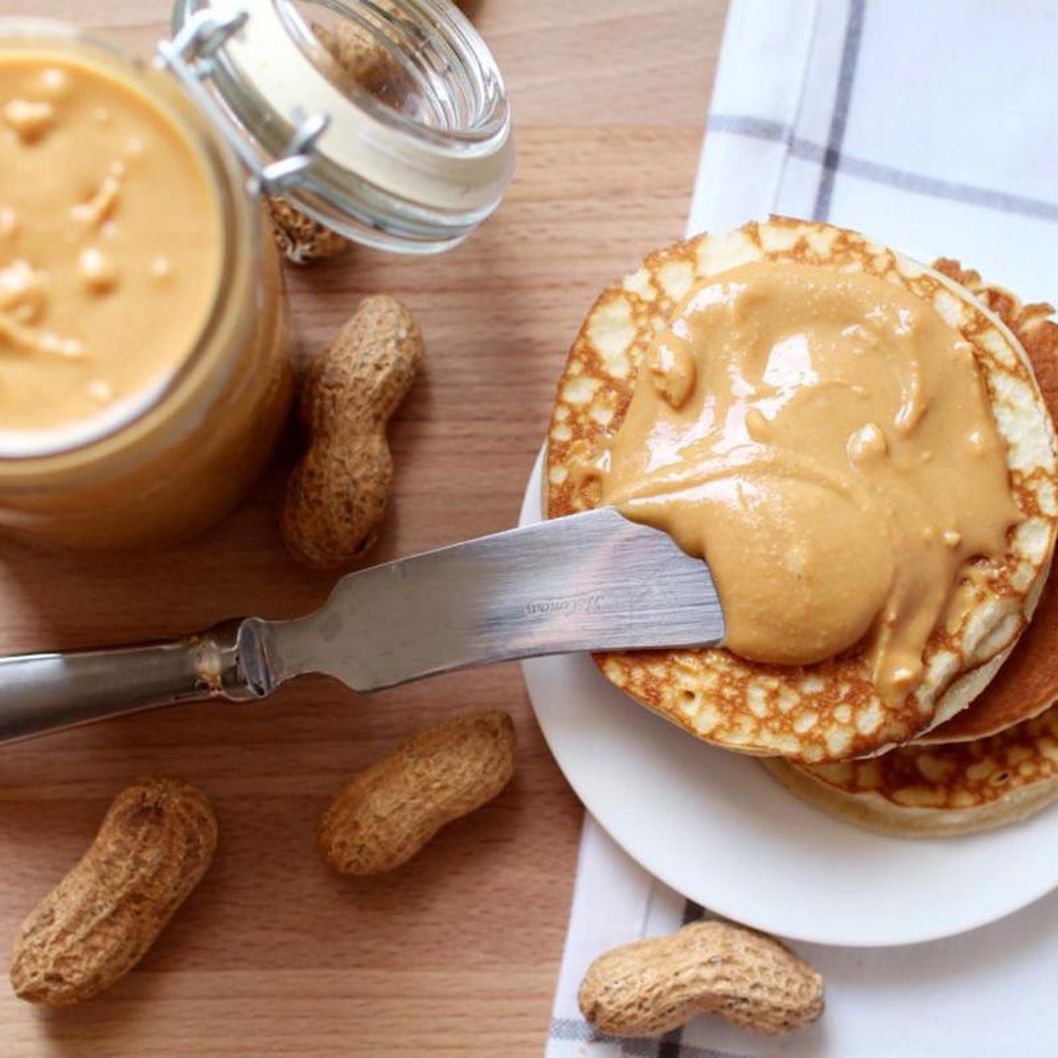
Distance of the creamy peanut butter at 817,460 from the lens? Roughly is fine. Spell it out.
thirty-three centimetres
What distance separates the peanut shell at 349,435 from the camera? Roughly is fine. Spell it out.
thirty-six centimetres
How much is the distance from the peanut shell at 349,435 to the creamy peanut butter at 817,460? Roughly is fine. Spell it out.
eight centimetres
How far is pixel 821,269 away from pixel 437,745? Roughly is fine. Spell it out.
ten centimetres
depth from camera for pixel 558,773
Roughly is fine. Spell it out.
thirty-seven centimetres
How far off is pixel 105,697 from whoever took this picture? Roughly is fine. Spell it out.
thirty-four centimetres
